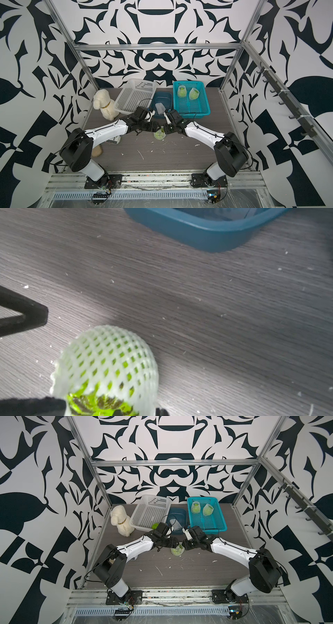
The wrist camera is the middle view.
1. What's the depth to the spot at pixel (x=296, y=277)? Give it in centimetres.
Approx. 16.4 centimetres
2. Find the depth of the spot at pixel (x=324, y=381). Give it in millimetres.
Approx. 155 millimetres
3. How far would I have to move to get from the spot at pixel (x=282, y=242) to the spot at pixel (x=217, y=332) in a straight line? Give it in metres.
Approx. 0.090 metres
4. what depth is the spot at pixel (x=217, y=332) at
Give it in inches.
Approx. 6.7 inches
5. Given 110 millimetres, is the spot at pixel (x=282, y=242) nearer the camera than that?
No
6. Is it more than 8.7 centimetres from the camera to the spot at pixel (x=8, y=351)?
Yes
